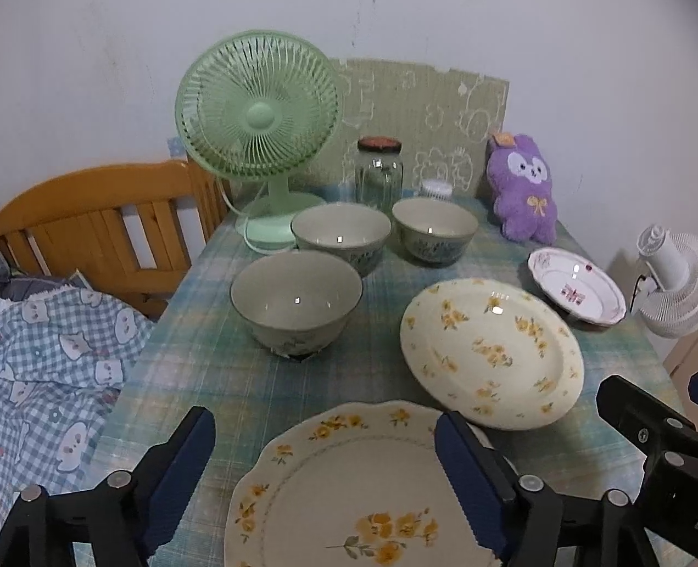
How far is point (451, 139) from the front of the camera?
1.995 ft

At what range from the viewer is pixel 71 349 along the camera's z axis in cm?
56.2

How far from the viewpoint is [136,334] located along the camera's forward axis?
2.178 feet

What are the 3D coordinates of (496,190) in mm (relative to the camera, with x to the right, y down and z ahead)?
(279, -181, 580)

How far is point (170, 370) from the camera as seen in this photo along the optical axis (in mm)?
312

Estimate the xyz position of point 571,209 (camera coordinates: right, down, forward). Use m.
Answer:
(0.534, -0.190, 0.671)

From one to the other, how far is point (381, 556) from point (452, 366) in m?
0.193

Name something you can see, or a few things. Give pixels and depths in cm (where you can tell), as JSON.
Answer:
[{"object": "wooden bed headboard", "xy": [100, 218], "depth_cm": 66.3}, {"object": "purple plush toy", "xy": [523, 185], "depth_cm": 53.2}, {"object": "round yellow-flower plate", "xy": [490, 352], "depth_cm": 33.9}, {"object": "glass jar", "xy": [379, 171]}, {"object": "green desk fan", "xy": [260, 124], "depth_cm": 36.8}, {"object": "scalloped yellow-flower plate", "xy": [364, 531], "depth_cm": 19.4}]

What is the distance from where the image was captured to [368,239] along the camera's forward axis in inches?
17.80

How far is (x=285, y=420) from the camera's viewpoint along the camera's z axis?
27.7 centimetres

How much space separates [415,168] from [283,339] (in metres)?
0.506

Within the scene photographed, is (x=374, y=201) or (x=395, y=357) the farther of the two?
(x=374, y=201)

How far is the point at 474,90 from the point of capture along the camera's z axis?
54.4 centimetres

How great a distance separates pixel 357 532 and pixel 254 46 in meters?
0.495

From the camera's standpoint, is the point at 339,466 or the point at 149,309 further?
the point at 149,309

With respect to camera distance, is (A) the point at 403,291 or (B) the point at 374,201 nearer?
(A) the point at 403,291

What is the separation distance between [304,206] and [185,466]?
21.35 inches

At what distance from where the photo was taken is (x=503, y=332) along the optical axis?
361 mm
